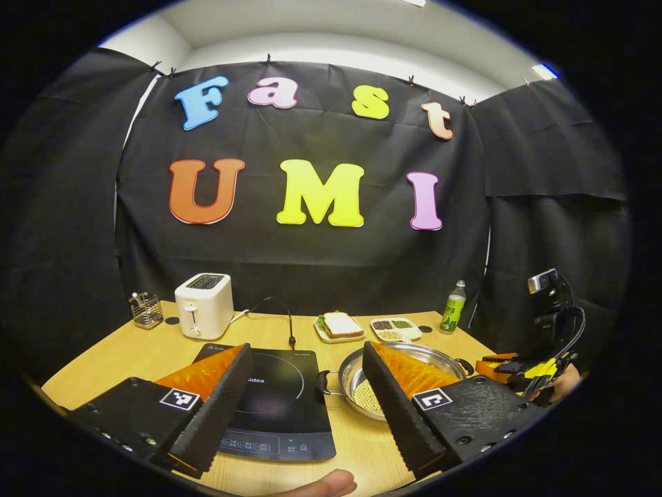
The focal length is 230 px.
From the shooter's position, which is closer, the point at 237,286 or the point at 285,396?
the point at 285,396

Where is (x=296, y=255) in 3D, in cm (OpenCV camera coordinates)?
(-12.9, 2.8, 82.6)

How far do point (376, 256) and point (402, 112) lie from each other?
842 mm

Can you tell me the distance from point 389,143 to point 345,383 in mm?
1016

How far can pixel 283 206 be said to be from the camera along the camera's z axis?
81.5cm

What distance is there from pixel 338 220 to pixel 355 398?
0.708m

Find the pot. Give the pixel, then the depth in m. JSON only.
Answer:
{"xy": [367, 397], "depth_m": 0.298}

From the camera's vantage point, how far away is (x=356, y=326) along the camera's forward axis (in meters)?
0.602

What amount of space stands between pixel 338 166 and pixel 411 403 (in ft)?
2.982

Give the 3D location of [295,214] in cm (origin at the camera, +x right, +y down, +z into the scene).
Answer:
(-13.5, -14.9, 82.9)

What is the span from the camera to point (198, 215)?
724mm

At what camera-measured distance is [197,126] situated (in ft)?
2.239

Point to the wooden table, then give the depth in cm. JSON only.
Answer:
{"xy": [149, 348], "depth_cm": 35.3}

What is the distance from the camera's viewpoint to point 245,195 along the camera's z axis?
77.0 cm

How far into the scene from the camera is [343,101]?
2.710 ft

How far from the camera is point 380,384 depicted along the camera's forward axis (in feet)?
0.331

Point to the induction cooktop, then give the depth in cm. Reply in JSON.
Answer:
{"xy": [277, 400], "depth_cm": 28.4}

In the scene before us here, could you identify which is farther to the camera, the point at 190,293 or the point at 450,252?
the point at 450,252

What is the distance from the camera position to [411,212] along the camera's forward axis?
2.912 feet

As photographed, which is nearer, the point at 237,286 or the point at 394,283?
the point at 237,286
